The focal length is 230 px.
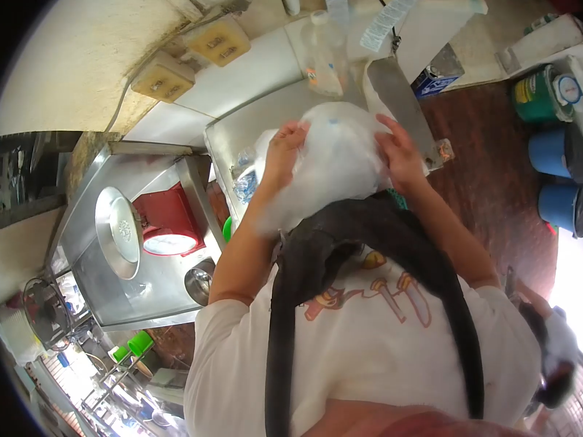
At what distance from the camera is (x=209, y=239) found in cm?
76.9

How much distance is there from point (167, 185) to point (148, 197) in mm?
176

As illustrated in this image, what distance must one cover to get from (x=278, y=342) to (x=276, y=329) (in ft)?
0.050

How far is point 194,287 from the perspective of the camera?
79.8 centimetres

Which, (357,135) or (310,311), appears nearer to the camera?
(310,311)

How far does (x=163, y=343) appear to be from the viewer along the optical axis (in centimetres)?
226.1

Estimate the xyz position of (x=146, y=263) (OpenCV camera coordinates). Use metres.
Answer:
(-0.724, 0.213, 0.930)

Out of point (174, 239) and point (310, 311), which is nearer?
point (310, 311)

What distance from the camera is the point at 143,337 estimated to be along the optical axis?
2034 mm

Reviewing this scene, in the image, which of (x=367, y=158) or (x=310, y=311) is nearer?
(x=310, y=311)

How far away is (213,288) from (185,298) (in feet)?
2.174

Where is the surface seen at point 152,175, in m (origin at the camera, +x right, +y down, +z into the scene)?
(-0.639, -0.191, 0.869)

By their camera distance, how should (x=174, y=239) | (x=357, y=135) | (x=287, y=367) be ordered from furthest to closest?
(x=174, y=239), (x=357, y=135), (x=287, y=367)

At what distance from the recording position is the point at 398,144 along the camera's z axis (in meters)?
0.352

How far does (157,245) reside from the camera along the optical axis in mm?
701

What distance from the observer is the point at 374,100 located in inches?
22.20

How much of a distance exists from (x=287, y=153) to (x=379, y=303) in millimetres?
289

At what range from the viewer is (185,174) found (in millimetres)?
735

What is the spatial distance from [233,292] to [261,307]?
15.0 centimetres

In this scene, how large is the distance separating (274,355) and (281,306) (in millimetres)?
58

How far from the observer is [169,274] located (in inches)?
35.30

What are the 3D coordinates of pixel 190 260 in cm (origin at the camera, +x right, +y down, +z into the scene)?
(-40.9, 16.6, 83.0)

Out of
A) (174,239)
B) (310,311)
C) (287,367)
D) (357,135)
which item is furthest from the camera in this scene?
(174,239)
